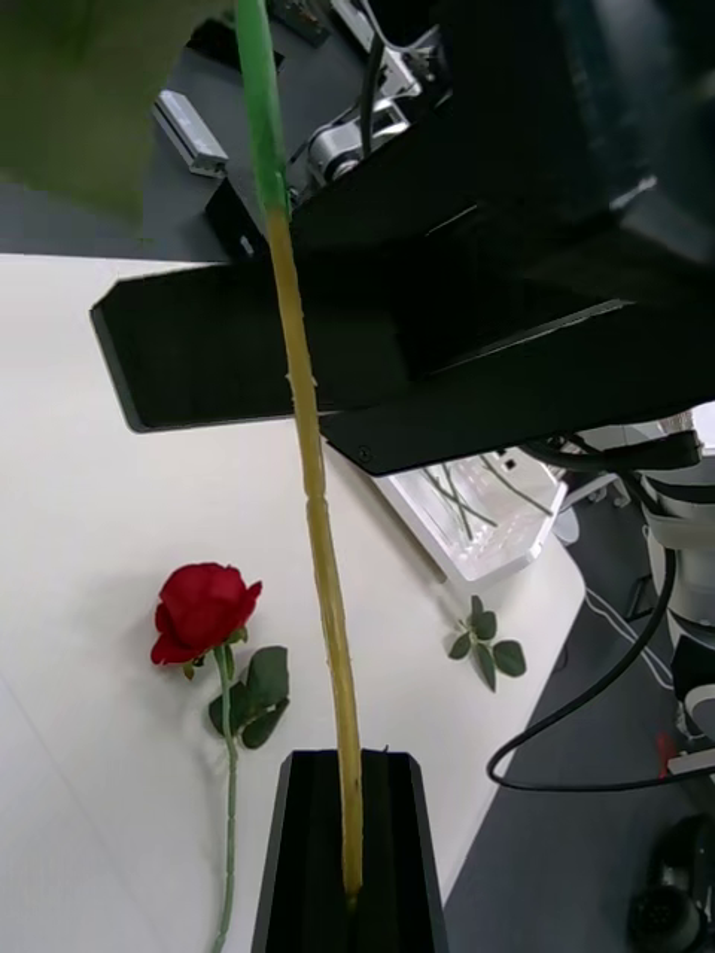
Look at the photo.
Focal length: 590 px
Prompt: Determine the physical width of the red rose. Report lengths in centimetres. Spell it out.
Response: seven centimetres

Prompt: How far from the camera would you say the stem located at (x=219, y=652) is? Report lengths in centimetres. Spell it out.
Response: forty-six centimetres

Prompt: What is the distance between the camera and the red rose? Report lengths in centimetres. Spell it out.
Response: forty-three centimetres

